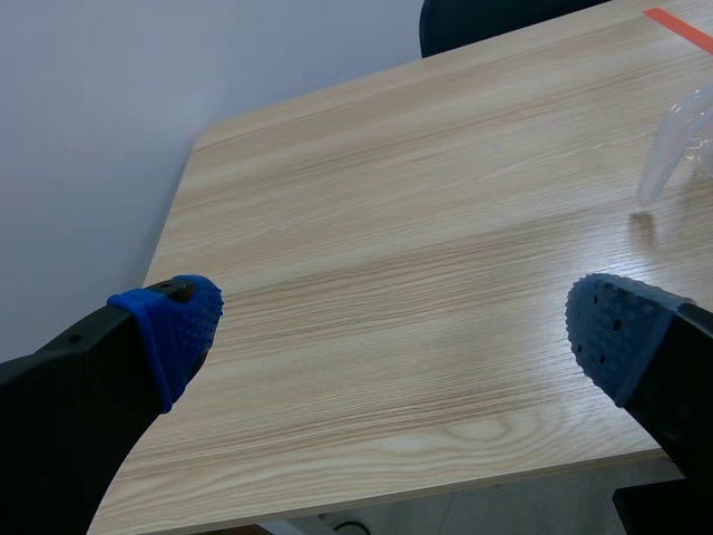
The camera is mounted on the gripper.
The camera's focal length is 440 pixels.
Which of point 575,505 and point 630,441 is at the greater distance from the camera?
point 575,505
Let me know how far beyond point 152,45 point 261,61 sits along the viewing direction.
0.149 m
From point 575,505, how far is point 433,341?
0.835 m
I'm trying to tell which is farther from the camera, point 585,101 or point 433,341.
point 585,101
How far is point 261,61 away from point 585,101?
0.529 m
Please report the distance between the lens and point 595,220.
0.366 m
